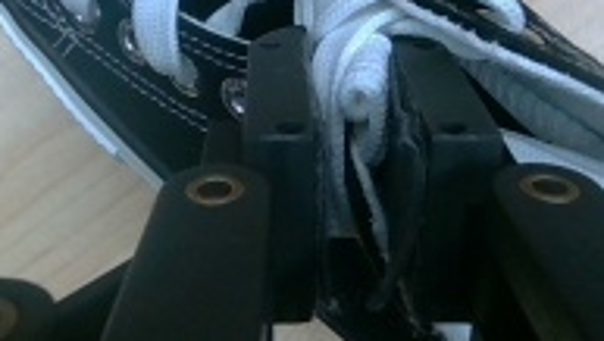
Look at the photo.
Pixel [439, 79] has a depth from the camera of 9.7 cm.
The estimated depth of pixel [411, 114] from the camera is 9.3 cm.
A string stretched from pixel [452, 145] to pixel [480, 286] would measure 1.8 cm.
From the viewpoint of this photo, pixel [201, 279] is 6.6 cm away.
Along the camera's viewing axis, pixel [583, 45] is 22.4 cm out.
